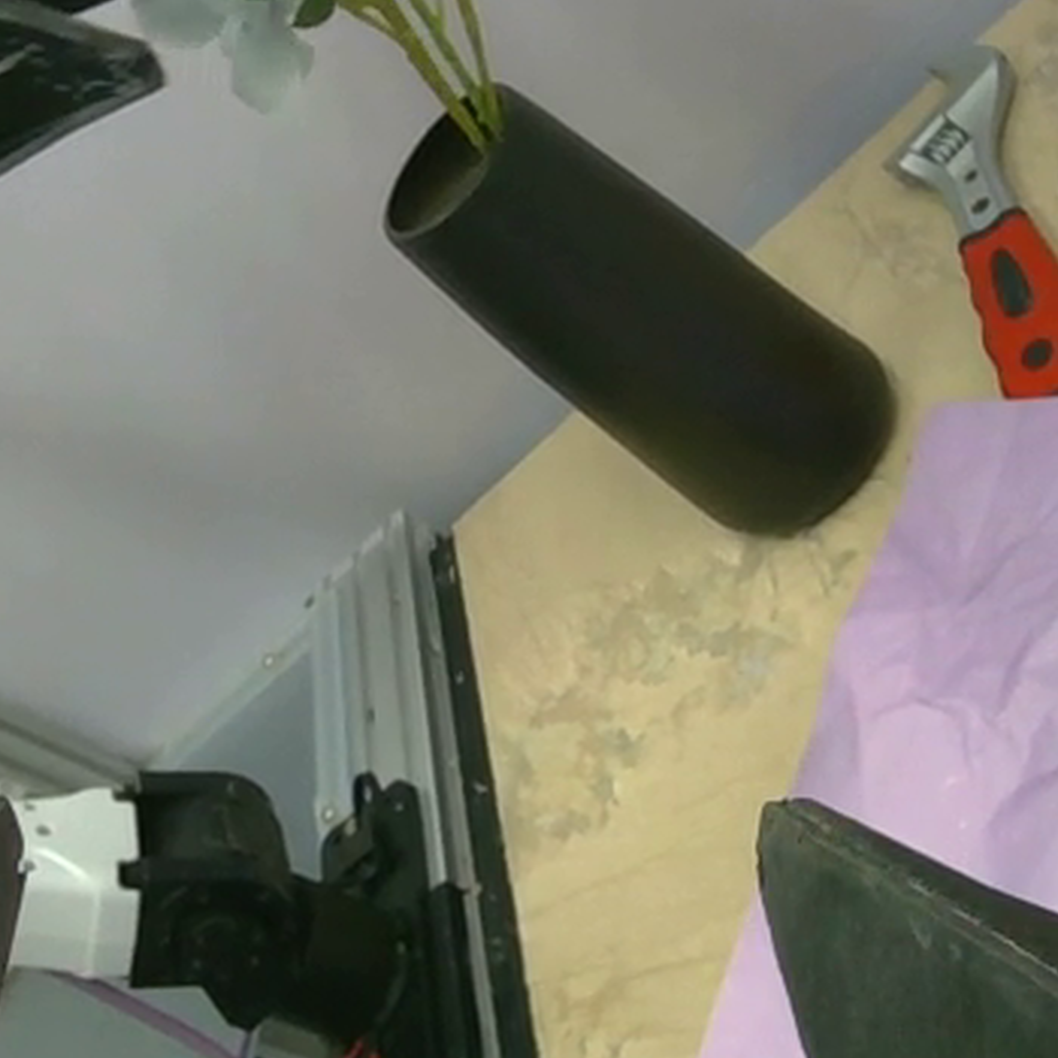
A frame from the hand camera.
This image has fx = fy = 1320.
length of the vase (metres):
0.223
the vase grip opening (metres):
0.083
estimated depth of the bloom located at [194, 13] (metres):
0.453
